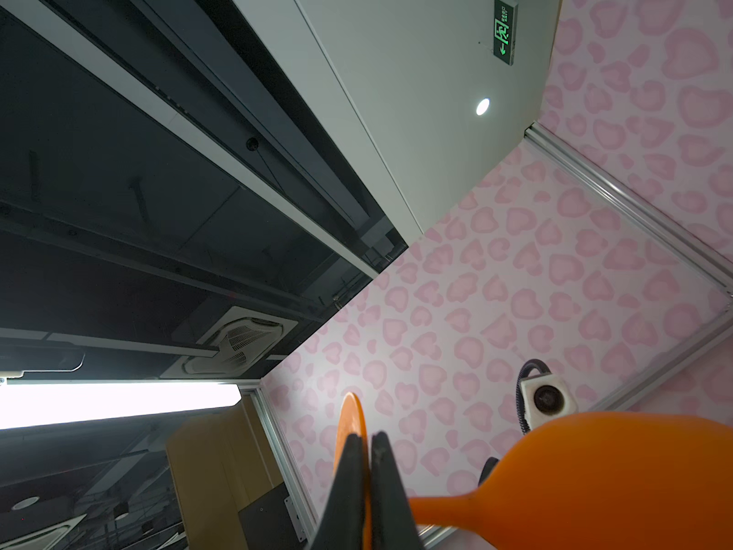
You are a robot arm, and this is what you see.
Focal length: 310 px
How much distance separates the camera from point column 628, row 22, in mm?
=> 487 mm
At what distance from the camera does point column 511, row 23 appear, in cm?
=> 164.5 cm
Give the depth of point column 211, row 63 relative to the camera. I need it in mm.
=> 1675 mm
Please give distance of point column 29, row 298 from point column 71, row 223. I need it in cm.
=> 82.7 cm
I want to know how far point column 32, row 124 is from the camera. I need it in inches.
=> 67.3 in
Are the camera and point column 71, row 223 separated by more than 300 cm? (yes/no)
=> No
